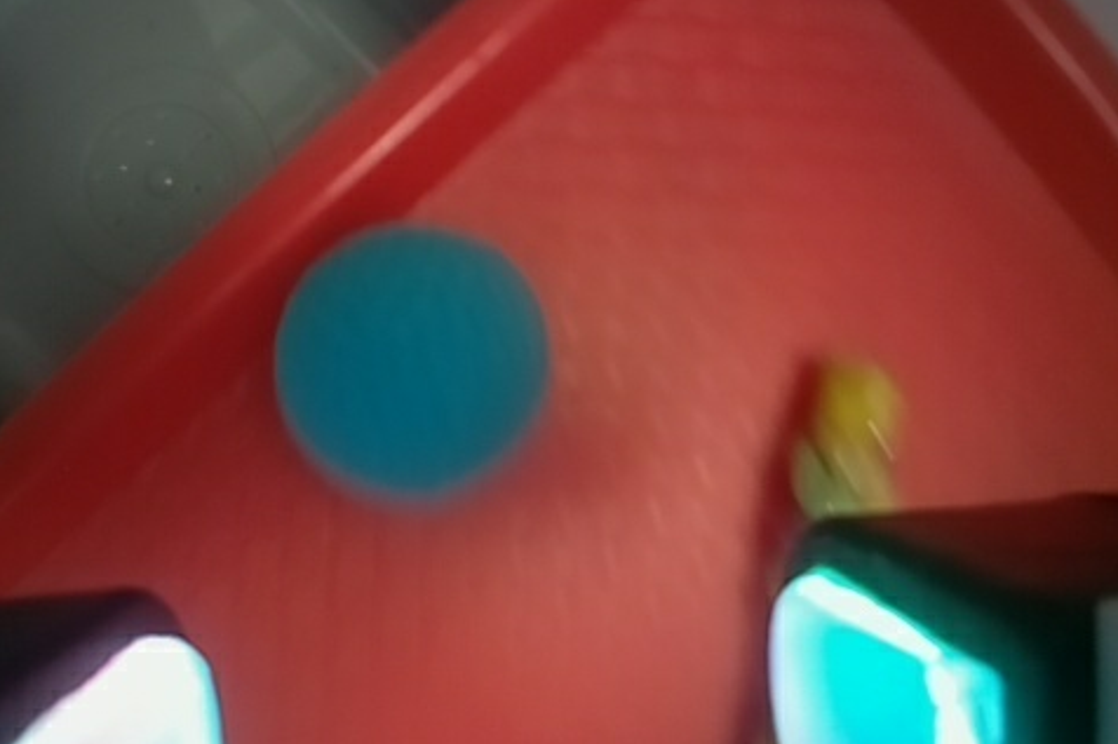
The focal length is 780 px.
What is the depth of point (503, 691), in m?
0.134
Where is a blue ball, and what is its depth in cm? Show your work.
Position in the image: (412, 362)
Edges: (275, 363), (548, 363)
Apparent span = 548 - 275 = 273 px
Real span ≈ 3.8 cm
Depth = focal length * real span / apparent span = 780 * 3.8 / 273 = 10.9 cm
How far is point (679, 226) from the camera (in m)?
0.140
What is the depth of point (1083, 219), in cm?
14.3
